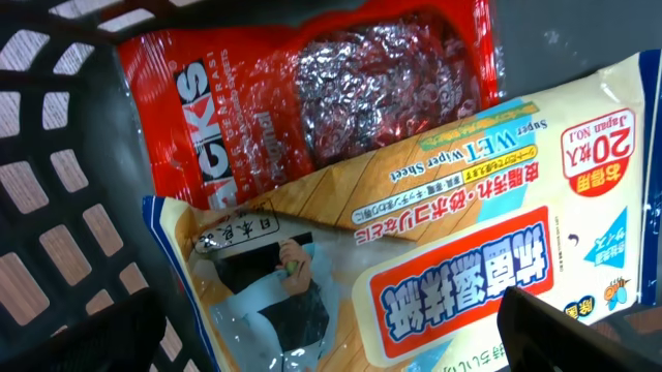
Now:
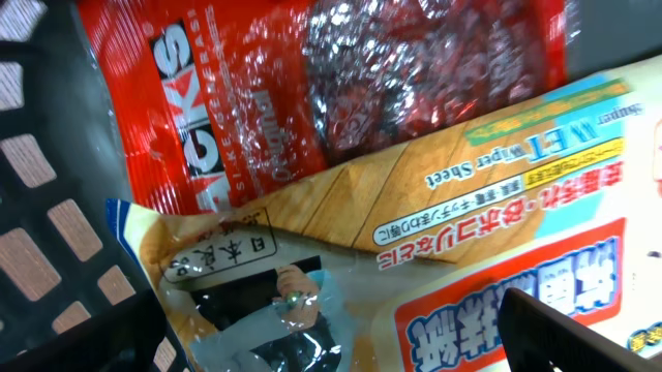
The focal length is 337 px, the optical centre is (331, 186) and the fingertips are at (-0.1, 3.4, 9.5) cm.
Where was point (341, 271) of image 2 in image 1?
[327, 244]
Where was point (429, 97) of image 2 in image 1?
[394, 116]
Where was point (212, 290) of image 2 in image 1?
[230, 260]
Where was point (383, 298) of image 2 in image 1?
[360, 268]
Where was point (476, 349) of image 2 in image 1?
[438, 317]
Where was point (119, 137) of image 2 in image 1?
[146, 151]
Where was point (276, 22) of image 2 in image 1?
[275, 61]
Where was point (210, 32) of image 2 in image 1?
[224, 68]
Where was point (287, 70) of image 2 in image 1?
[283, 97]
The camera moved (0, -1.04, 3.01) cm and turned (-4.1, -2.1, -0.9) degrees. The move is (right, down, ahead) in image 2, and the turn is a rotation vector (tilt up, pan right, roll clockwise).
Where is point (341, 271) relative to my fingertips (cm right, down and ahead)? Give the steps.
In image 1: (327, 244)
Lens distortion: small
Corrected for the turn = (327, 244) rotated by (4.1, 2.1, 0.9) degrees = (339, 219)
Disparity in y = 219 - 271 = -52 px
Pixels from centre = 219 - 186 = 33 px
Depth = (focal length * move down - pixels from centre * move ahead) / disparity = (337 * (-1.04) - 33 * 3.01) / (-52) = (-350.48 - 99.33) / (-52) = -449.81 / (-52) = 8.7 cm
Right of the camera = (x - centre x) * depth / focal length = (341 - 331) * 8.7 / 337 = 0.3 cm
Down from the camera = (y - centre y) * depth / focal length = (271 - 186) * 8.7 / 337 = 2.2 cm
Offset = (right, down, depth) - fingertips = (0.3, 2.2, 8.7) - (-0.1, 3.4, 9.5) = (0.4, -1.2, -0.8) cm
Between the fingers? maybe
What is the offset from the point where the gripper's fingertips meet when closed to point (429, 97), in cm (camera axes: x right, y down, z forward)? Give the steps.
In image 1: (394, 116)
Lens distortion: small
Corrected for the turn = (394, 116) rotated by (4.1, 2.1, 0.9) degrees = (409, 91)
Disparity in x = 409 - 429 = -20 px
Pixels from centre = 409 - 331 = 78 px
Depth = (focal length * move right - pixels from centre * move ahead) / disparity = (337 * 0 - 78 * 3.01) / (-20) = (0 - 234.78) / (-20) = -234.78 / (-20) = 11.7 cm
Right of the camera = (x - centre x) * depth / focal length = (429 - 331) * 11.7 / 337 = 3.4 cm
Down from the camera = (y - centre y) * depth / focal length = (97 - 186) * 11.7 / 337 = -3.1 cm
Offset = (right, down, depth) - fingertips = (3.4, -3.1, 11.7) - (-0.1, 3.4, 9.5) = (3.5, -6.5, 2.2) cm
Between the fingers? no
